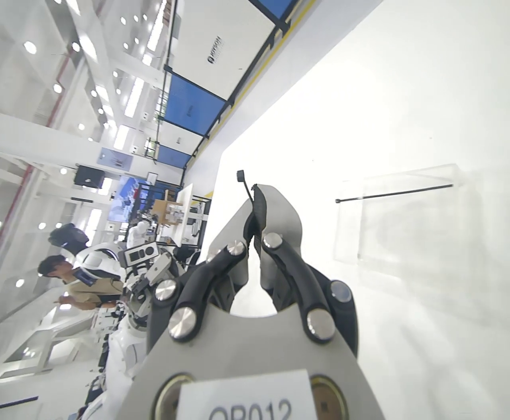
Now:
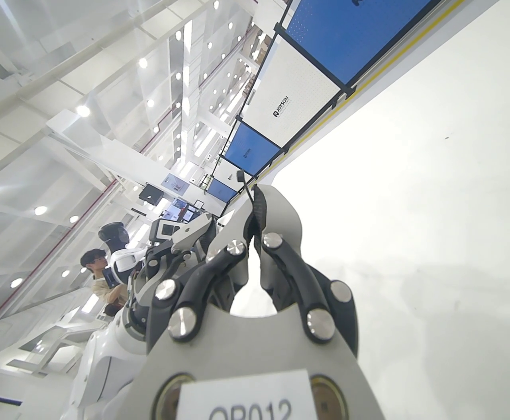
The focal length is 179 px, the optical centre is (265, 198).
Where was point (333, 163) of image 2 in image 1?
[262, 156]
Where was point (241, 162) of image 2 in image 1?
[186, 122]
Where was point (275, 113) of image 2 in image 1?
[210, 59]
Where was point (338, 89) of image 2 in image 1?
[273, 24]
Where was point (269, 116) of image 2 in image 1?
[204, 63]
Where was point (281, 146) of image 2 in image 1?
[226, 99]
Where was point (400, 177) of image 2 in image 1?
[295, 182]
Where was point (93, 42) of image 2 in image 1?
out of view
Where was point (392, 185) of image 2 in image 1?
[292, 187]
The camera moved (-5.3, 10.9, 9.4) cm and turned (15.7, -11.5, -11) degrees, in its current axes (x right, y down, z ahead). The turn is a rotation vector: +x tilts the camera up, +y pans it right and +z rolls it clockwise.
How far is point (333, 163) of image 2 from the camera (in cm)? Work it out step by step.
Same point in image 1: (262, 156)
Lens distortion: small
With the camera's turn undone = (262, 156) rotated by (-15.7, 11.5, 11) degrees = (301, 209)
Disparity in y = 209 − 163 = 46 px
Pixels from centre = 209 − 198 = 11 px
Depth = (focal length × move down − pixels from centre × move ahead) / disparity = (179 × 10.9 − 11 × 9.4) / 46 = (1951.1 − 103.4) / 46 = 1847.7 / 46 = 40.2 cm
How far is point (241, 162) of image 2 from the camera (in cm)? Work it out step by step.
Same point in image 1: (186, 122)
Lens distortion: small
With the camera's turn undone = (186, 122) rotated by (-15.7, 11.5, 11) degrees = (239, 169)
Disparity in y = 169 − 162 = 7 px, too small to triangulate
Depth ≈ 387.8 cm
